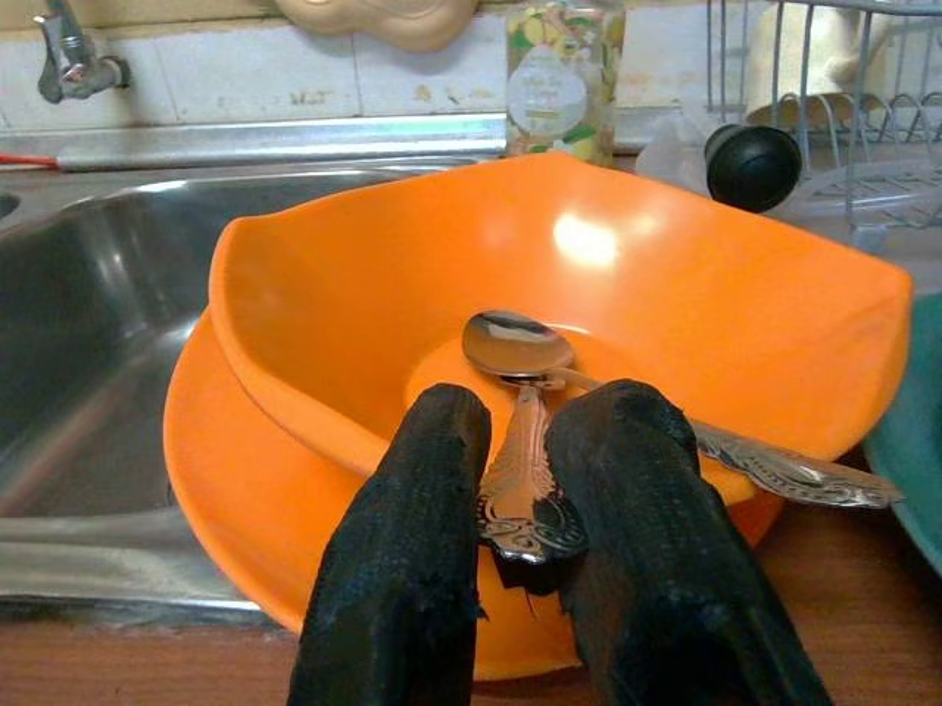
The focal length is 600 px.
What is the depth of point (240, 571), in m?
0.137
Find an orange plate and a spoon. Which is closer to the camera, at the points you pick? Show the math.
Orange plate: pixel (767, 327), depth: about 18.2 cm
Spoon: pixel (511, 346), depth: about 21.9 cm
Compare the depths: 18.2 < 21.9
Closer to the camera: orange plate
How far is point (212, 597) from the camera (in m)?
0.155
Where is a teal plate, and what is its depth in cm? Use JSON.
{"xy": [904, 444], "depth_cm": 15.7}
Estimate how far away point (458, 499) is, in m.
0.070
